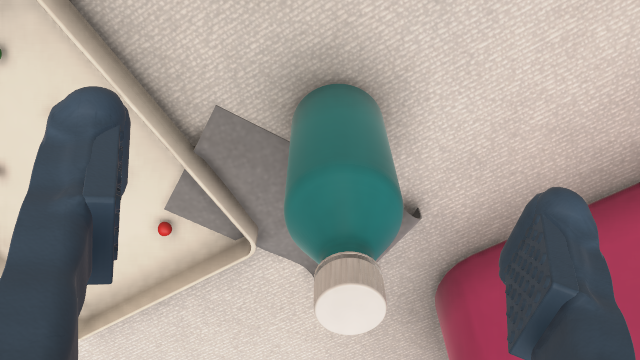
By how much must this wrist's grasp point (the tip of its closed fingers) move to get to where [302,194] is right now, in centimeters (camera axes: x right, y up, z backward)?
(-1.0, -0.5, -9.8)

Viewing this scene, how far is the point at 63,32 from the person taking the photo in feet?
0.973

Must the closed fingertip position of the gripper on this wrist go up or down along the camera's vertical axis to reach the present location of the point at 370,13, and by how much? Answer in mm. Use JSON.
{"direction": "up", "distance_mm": 96}

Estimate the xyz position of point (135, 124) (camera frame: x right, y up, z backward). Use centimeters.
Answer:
(-11.7, 3.5, -32.8)

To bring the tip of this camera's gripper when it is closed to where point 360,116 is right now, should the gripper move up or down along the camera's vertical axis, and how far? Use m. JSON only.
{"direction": "up", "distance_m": 0.035}

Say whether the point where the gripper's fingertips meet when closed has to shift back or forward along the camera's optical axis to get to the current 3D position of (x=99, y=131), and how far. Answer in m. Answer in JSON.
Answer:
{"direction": "back", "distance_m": 0.026}

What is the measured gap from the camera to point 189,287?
1.338 ft

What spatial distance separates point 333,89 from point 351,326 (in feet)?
0.497

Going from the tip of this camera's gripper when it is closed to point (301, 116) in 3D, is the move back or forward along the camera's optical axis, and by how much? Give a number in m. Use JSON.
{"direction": "forward", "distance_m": 0.161}

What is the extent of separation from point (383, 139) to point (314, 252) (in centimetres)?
8.0

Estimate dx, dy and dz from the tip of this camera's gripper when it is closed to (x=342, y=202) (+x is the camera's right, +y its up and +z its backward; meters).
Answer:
(0.007, -0.008, -0.088)

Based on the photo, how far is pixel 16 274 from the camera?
0.076m

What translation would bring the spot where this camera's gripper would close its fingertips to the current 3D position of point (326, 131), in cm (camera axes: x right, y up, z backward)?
(0.1, 2.6, -12.6)

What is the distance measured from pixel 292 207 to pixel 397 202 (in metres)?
0.048

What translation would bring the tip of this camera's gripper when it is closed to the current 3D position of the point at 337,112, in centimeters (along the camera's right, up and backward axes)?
(0.7, 3.7, -14.2)

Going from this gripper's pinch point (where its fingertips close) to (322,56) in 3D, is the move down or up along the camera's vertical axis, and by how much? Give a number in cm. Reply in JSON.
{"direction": "up", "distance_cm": 7.5}

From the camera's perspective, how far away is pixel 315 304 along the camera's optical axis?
19.5cm

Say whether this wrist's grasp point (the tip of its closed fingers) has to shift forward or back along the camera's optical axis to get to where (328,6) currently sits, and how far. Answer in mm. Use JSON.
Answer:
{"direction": "forward", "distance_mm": 157}

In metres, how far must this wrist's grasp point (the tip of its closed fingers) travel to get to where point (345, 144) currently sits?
0.114

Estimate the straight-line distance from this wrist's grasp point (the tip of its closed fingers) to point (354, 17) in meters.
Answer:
0.186
